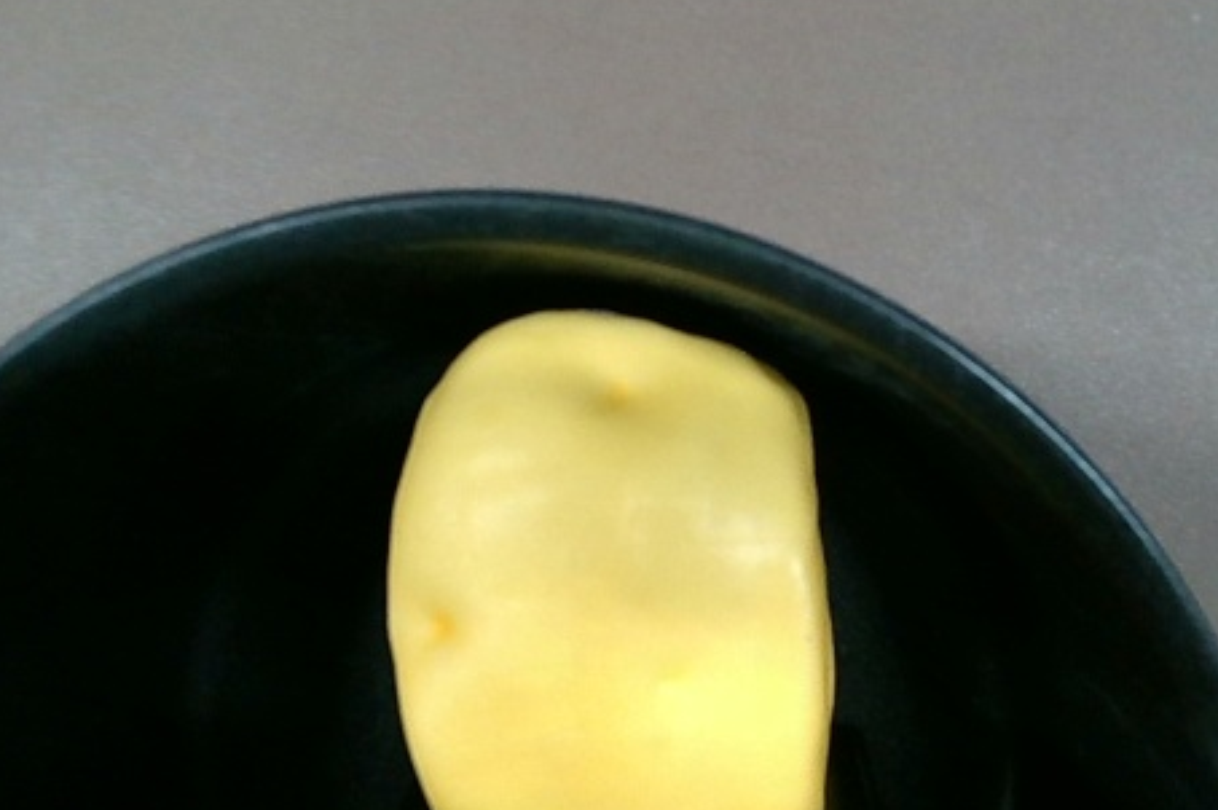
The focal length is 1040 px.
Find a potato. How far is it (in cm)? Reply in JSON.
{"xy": [610, 666], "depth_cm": 11.6}
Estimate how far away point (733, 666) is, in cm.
11.8
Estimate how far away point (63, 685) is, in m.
0.151
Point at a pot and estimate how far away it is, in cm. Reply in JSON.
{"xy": [95, 637], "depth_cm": 15.5}
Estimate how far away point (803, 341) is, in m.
0.120
